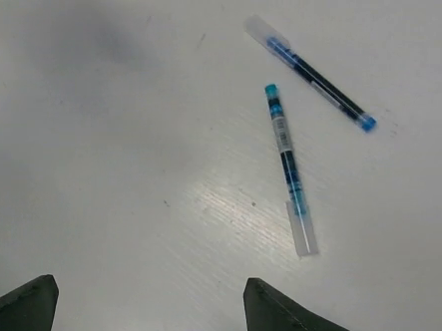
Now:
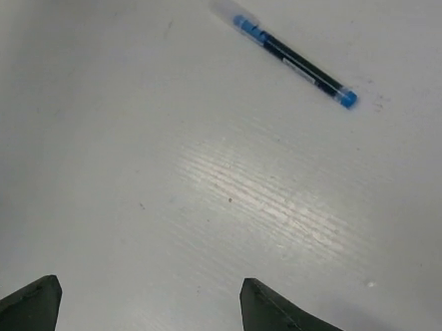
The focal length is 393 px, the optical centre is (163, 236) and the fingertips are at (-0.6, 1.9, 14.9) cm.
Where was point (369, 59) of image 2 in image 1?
[388, 91]
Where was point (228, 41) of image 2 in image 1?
[260, 59]
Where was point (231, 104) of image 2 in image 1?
[260, 117]
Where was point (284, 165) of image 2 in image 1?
[307, 177]
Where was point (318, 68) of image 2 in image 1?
[344, 94]
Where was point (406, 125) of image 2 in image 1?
[416, 150]
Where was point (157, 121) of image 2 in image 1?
[185, 126]
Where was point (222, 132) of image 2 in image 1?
[250, 142]
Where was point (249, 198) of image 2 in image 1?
[272, 205]
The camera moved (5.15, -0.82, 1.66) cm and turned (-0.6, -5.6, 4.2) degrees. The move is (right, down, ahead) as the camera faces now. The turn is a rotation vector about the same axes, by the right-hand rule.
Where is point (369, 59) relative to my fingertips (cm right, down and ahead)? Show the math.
In image 1: (388, 91)
Lens distortion: small
Corrected for the turn = (388, 91) rotated by (0.6, 5.6, -4.2) degrees = (431, 58)
Parallax in x = 431 − 369 = 62 px
Pixels from centre = 431 − 163 = 268 px
Depth = (focal length × move right − pixels from centre × move ahead) ÷ parallax = (393 × 5.15 − 268 × 1.66) ÷ 62 = (2023.95 − 444.88) ÷ 62 = 1579.07 ÷ 62 = 25.5 cm
Right of the camera ≈ 13.6 cm
Down from the camera ≈ -11.7 cm
From the fingertips = (right, down, depth) − fingertips = (13.6, -11.7, 25.5) − (-0.6, 1.9, 14.9) = (14.2, -13.6, 10.6) cm
Between the fingers? no
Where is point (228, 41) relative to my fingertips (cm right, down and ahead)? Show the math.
In image 1: (260, 59)
Lens distortion: small
Corrected for the turn = (260, 59) rotated by (0.6, 5.6, -4.2) degrees = (288, 41)
Parallax in x = 288 − 228 = 60 px
Pixels from centre = 288 − 163 = 125 px
Depth = (focal length × move right − pixels from centre × move ahead) ÷ parallax = (393 × 5.15 − 125 × 1.66) ÷ 60 = (2023.95 − 207.5) ÷ 60 = 1816.45 ÷ 60 = 30.3 cm
Right of the camera ≈ 5.1 cm
Down from the camera ≈ -15.3 cm
From the fingertips = (right, down, depth) − fingertips = (5.1, -15.3, 30.3) − (-0.6, 1.9, 14.9) = (5.7, -17.2, 15.4) cm
Between the fingers? no
